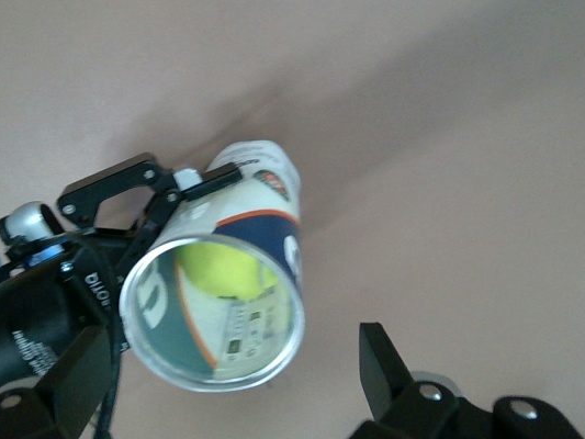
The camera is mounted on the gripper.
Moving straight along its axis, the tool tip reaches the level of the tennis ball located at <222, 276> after 93 millimetres.
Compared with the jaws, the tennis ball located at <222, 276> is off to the left.
